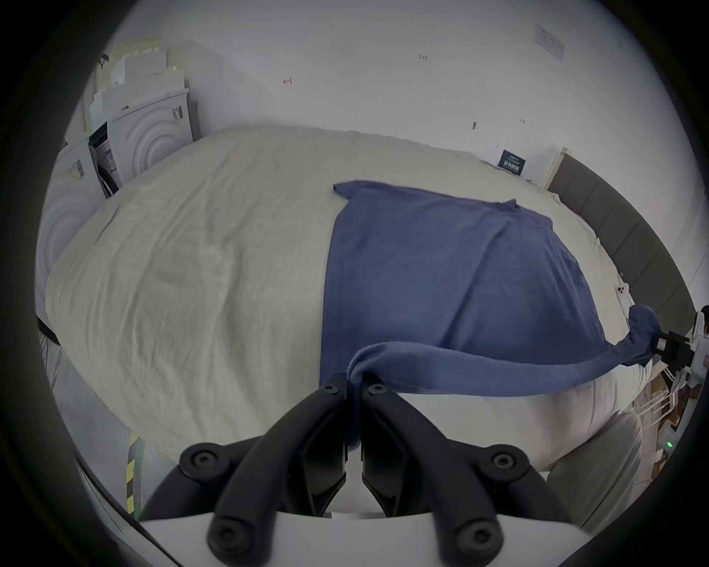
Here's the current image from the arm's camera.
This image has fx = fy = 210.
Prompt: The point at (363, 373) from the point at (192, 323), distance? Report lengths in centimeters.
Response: Approximately 20.0cm.

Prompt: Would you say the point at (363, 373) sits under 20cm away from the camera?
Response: Yes.

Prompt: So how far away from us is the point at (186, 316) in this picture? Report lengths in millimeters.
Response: Approximately 187mm.

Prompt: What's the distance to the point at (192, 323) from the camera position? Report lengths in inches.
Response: Approximately 7.2in.

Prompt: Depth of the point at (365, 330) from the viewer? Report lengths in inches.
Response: Approximately 8.2in.

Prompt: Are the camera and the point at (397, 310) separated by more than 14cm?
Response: Yes.

